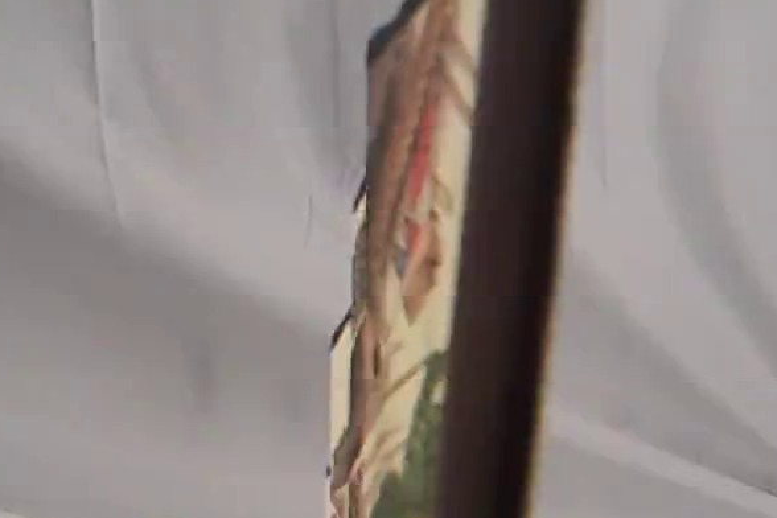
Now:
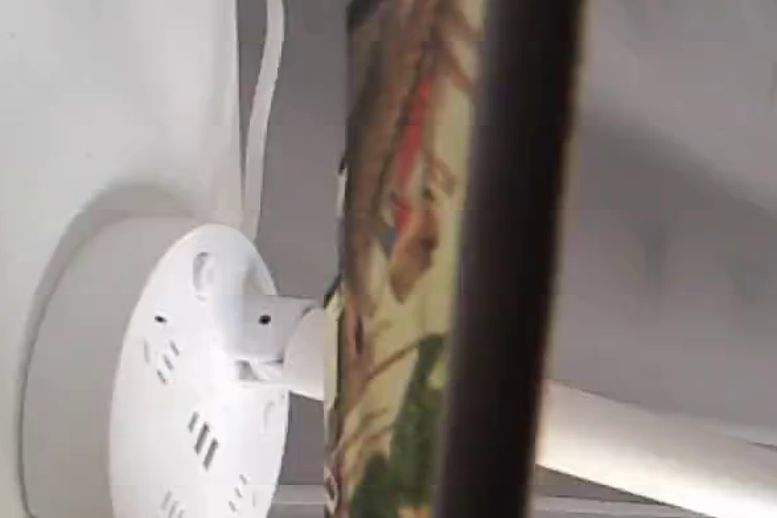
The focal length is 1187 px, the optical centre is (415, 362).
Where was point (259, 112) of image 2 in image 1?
out of view
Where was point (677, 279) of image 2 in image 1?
[223, 399]
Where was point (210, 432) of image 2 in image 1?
out of view
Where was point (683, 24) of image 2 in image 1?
[220, 156]
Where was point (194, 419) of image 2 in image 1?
out of view
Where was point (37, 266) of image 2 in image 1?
out of view
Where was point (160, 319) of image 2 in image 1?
out of view
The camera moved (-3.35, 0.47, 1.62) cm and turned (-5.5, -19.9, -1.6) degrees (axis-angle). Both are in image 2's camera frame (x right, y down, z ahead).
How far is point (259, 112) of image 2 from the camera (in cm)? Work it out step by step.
Same point in image 1: out of view, so can't triangulate
Depth by eye ≈ 50.0 cm
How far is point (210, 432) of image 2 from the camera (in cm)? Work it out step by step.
Same point in image 1: out of view, so can't triangulate
Depth by eye ≈ 43.6 cm
